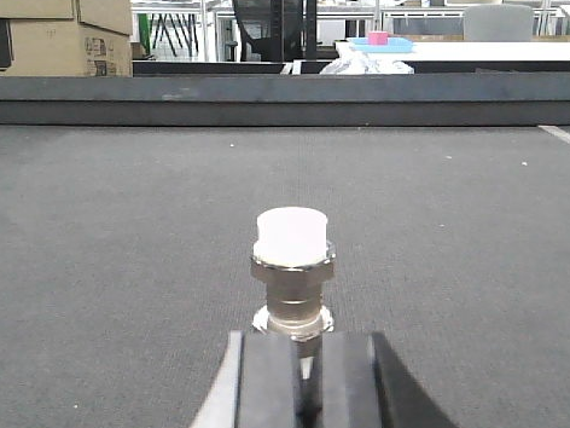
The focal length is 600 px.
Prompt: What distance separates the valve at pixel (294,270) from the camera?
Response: About 33.8 cm from the camera.

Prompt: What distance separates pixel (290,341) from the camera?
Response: About 10.5 cm from the camera.

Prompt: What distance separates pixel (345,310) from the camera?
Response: About 43.8 cm from the camera.

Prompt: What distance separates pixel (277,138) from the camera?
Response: About 88.2 cm from the camera.

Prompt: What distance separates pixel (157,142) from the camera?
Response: About 87.0 cm from the camera.

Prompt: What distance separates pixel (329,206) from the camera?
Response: About 63.4 cm from the camera.

